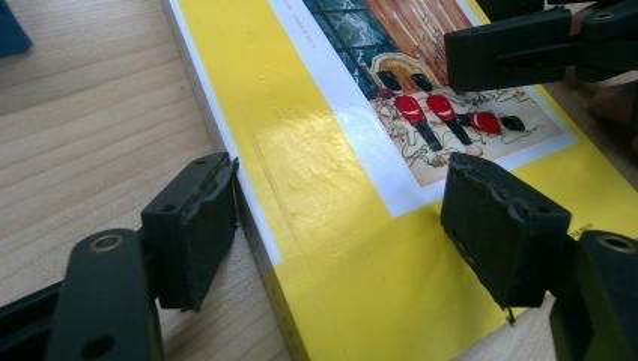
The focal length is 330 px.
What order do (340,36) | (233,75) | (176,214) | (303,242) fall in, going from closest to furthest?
(176,214)
(303,242)
(233,75)
(340,36)

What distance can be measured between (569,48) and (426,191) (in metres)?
0.069

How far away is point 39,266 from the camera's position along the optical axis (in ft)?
0.281

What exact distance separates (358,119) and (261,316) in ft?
0.237

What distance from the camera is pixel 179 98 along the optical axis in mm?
123

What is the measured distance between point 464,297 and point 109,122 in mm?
124

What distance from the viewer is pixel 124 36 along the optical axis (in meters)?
0.131

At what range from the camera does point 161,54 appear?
0.131 m

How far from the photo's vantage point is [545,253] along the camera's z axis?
0.211 ft

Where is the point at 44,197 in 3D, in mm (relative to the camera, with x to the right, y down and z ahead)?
(-80, 5, 94)

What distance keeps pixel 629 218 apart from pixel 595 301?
0.271 feet

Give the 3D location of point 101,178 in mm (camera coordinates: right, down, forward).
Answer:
(-67, 0, 101)

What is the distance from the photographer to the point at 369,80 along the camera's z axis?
12.8cm

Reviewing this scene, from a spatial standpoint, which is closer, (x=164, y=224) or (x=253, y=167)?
(x=164, y=224)

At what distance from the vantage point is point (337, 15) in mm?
142

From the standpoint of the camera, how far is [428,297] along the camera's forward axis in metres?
0.083

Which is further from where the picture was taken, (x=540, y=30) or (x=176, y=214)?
(x=540, y=30)

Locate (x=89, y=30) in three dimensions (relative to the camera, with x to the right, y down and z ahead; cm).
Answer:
(-9.0, -5.9, 12.8)

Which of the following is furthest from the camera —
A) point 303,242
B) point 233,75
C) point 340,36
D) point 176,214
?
point 340,36

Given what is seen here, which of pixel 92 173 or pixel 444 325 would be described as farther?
pixel 92 173

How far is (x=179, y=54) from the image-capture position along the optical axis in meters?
0.133

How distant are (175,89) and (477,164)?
0.355 feet

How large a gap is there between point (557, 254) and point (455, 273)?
0.028 metres
